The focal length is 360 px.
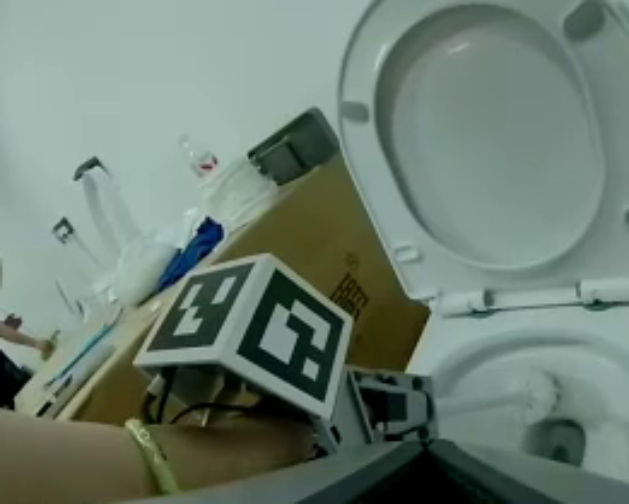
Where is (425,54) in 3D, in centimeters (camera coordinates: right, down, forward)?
(10.7, -21.3, 34.7)

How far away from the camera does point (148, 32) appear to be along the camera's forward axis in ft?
3.108

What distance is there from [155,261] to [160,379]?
558mm

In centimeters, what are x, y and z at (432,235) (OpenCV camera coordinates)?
(14.8, -2.2, 44.3)

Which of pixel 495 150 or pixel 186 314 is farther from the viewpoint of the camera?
pixel 495 150

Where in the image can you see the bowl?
(586, 372)

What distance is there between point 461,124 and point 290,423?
0.337m

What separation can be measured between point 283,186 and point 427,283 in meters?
0.351

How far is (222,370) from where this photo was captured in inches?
5.97

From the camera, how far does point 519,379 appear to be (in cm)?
44.1

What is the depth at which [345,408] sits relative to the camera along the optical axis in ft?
0.598

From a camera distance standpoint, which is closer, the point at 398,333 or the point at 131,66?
the point at 398,333

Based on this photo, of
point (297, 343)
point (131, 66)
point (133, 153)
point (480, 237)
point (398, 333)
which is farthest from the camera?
point (133, 153)

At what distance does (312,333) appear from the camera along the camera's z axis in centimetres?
18.2

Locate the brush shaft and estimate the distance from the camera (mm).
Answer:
(483,403), 460 mm

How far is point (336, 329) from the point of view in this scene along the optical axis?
0.194 m

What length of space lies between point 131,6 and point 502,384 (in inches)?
50.86

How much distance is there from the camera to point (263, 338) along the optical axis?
0.164 m

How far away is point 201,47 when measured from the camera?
0.867 meters
